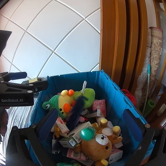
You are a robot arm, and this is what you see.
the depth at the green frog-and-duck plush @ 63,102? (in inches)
13 in.
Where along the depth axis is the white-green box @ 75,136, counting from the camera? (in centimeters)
23 cm.
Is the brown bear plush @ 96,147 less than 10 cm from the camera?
Nope.
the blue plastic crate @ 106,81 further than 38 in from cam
Nope.
